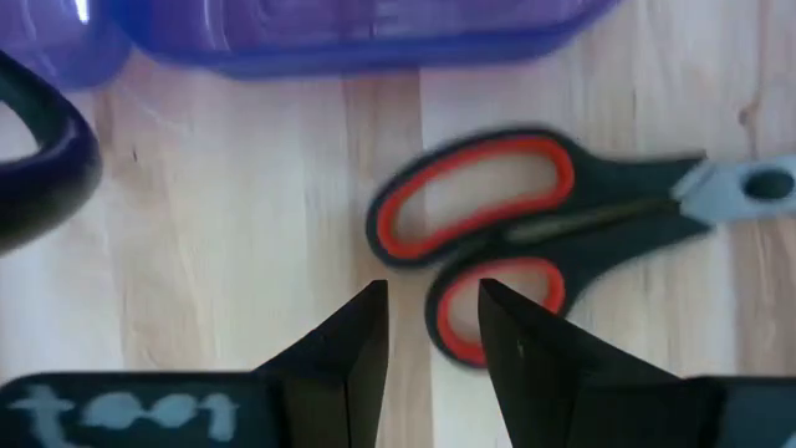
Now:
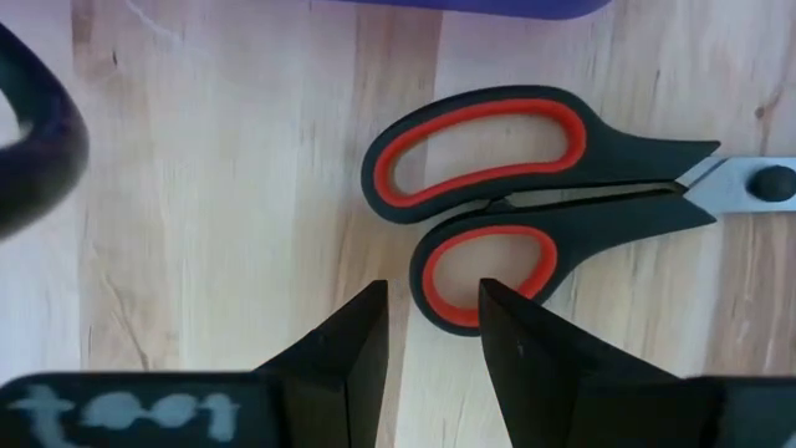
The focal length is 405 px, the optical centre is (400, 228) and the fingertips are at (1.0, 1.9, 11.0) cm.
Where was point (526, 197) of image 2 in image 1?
[526, 230]
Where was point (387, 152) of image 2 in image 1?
[387, 206]
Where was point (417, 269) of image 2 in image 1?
[431, 311]
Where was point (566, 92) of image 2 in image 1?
[548, 128]
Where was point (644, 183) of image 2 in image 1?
[638, 203]
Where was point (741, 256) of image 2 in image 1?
[753, 261]
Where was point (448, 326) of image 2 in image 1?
[467, 363]
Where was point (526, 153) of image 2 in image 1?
[519, 190]
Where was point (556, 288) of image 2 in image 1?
[568, 313]
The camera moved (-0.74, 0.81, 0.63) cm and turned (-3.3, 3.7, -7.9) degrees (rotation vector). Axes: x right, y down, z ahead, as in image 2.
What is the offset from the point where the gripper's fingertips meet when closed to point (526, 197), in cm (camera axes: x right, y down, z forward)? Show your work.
In image 1: (526, 230)
Lens distortion: small
With the camera's turn undone = (526, 230) rotated by (3.3, -3.7, 7.9) degrees = (498, 222)
Parallax in x = 498 - 526 = -28 px
Pixels from centre = 498 - 400 = 98 px
Depth = (focal length * move right - pixels from centre * move ahead) / parallax = (405 * (-0.74) - 98 * 0.63) / (-28) = (-299.7 - 61.74) / (-28) = -361.44 / (-28) = 12.9 cm
Right of the camera = (x - centre x) * depth / focal length = (526 - 400) * 12.9 / 405 = 4.0 cm
Down from the camera = (y - centre y) * depth / focal length = (197 - 228) * 12.9 / 405 = -1.0 cm
Offset = (right, down, depth) - fingertips = (4.0, -1.0, 12.9) - (1.0, 1.9, 11.0) = (3.0, -2.9, 1.9) cm
Between the fingers? no
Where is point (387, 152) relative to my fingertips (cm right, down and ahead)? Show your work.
In image 1: (387, 206)
Lens distortion: small
With the camera's turn undone = (387, 206) rotated by (3.3, -3.7, 7.9) degrees = (365, 179)
Parallax in y = 179 - 152 = 27 px
Pixels from centre = 179 - 228 = -49 px
Depth = (focal length * move down - pixels from centre * move ahead) / parallax = (405 * 0.81 - (-49) * 0.63) / 27 = (328.05 - (-30.87)) / 27 = 358.92 / 27 = 13.3 cm
Right of the camera = (x - centre x) * depth / focal length = (387 - 400) * 13.3 / 405 = -0.4 cm
Down from the camera = (y - centre y) * depth / focal length = (152 - 228) * 13.3 / 405 = -2.5 cm
Offset = (right, down, depth) - fingertips = (-0.4, -2.5, 13.3) - (1.0, 1.9, 11.0) = (-1.4, -4.4, 2.3) cm
Between the fingers? no
